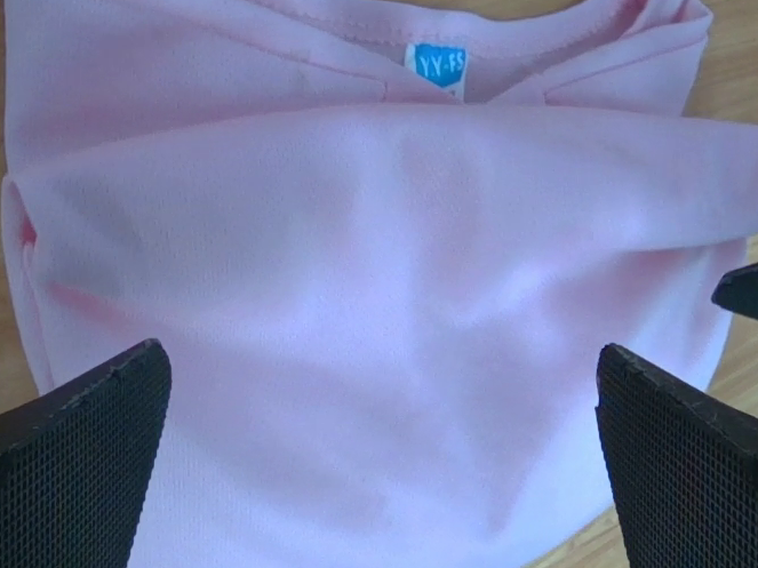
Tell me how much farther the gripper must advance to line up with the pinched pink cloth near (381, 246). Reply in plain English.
Along where the gripper points, the separation between its tips and the pinched pink cloth near (381, 246) is 5.7 cm.
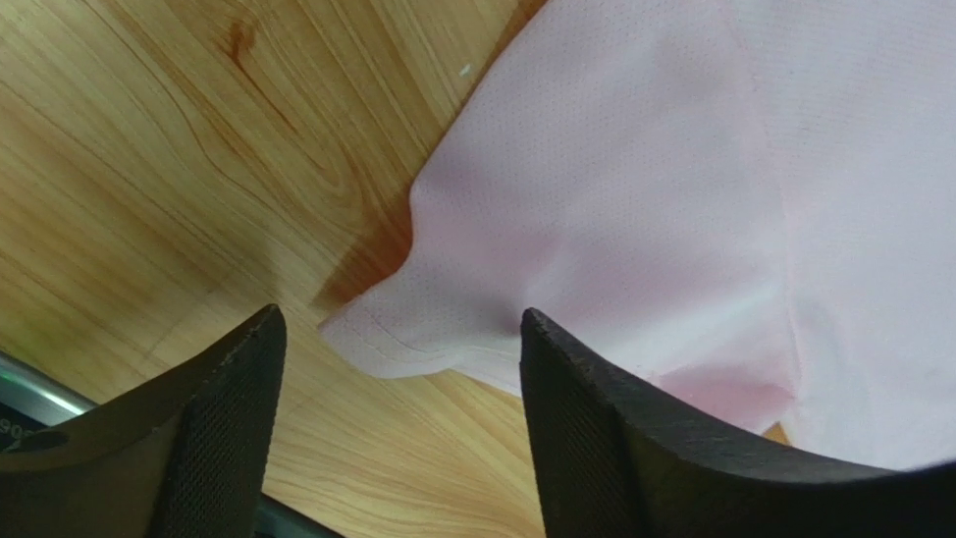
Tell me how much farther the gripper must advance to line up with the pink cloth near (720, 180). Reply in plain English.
Along where the gripper points, the separation between its tips and the pink cloth near (720, 180) is 4.2 cm.
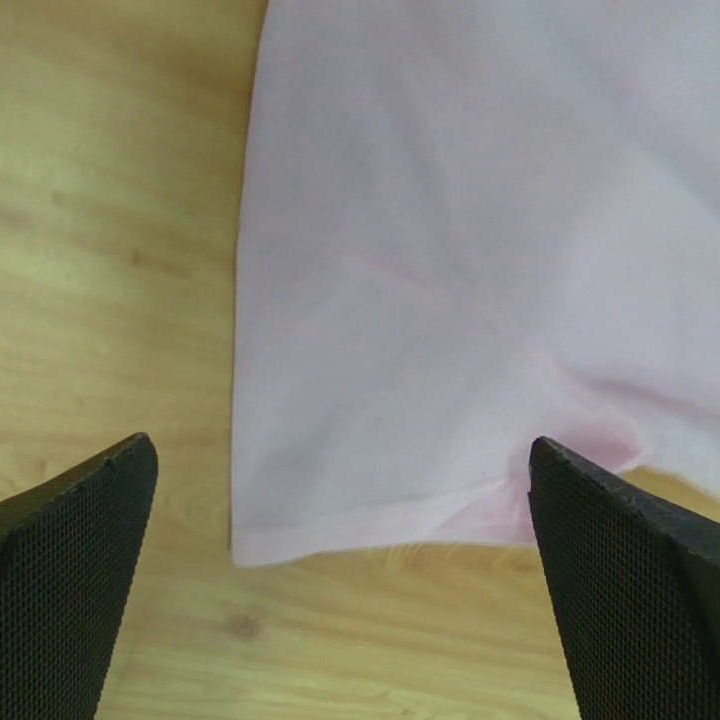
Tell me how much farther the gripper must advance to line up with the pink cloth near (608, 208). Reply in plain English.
Along where the gripper points, the separation between its tips and the pink cloth near (608, 208) is 12.0 cm.
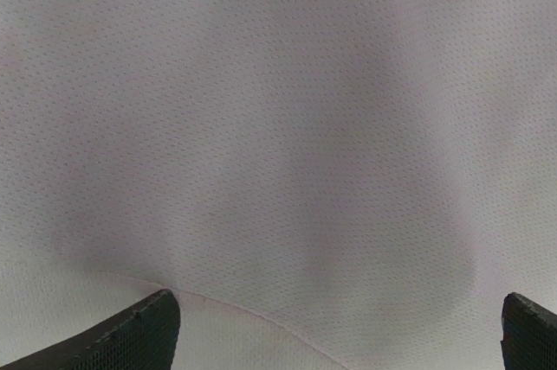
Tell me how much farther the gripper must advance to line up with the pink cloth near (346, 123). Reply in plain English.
Along where the gripper points, the separation between its tips and the pink cloth near (346, 123) is 3.6 cm.
